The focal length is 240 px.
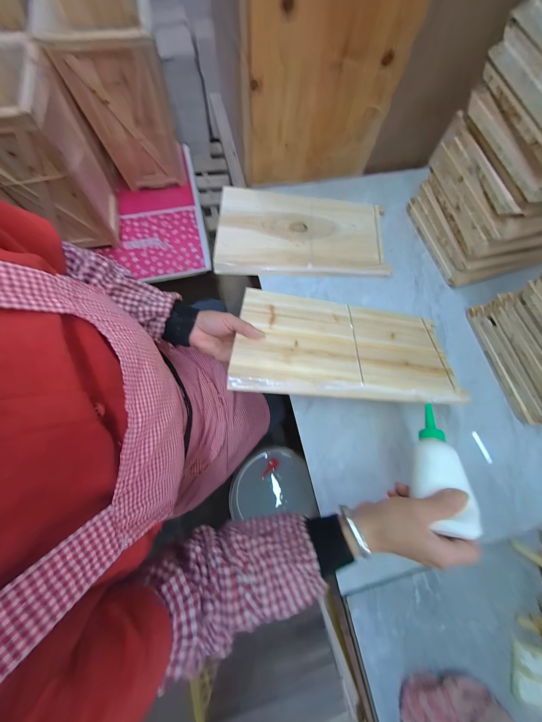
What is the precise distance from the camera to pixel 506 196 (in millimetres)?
393

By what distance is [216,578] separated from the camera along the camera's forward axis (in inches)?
10.52

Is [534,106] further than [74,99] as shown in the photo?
No

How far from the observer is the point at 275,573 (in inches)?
10.50

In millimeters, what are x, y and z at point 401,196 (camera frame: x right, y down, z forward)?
(317, -399, 593)

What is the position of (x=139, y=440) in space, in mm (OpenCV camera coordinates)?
(-115, 70, 214)

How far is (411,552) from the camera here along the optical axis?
0.260m

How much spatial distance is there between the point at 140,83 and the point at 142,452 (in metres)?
0.950

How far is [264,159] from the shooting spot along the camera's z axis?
0.552 m

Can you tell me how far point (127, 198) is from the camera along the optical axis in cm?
92.9

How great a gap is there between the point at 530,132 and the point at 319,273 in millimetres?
342

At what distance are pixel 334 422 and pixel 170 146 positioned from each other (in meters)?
1.006

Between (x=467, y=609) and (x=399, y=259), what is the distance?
62.6 cm

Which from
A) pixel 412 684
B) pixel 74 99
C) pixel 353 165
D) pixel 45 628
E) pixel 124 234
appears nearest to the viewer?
pixel 45 628

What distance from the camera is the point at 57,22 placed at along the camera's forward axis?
70.9 centimetres

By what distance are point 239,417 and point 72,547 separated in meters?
0.398

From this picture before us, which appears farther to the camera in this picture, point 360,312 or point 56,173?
point 56,173

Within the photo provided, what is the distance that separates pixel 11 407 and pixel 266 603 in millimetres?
294

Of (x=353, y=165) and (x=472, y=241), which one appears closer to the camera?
(x=472, y=241)

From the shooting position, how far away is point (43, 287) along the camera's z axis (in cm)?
18.5

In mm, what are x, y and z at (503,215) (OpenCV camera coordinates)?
(386, -241, 405)

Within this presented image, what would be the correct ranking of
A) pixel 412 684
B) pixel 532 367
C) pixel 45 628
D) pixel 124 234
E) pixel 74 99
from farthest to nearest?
pixel 124 234, pixel 74 99, pixel 532 367, pixel 412 684, pixel 45 628

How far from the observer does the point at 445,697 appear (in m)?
0.313
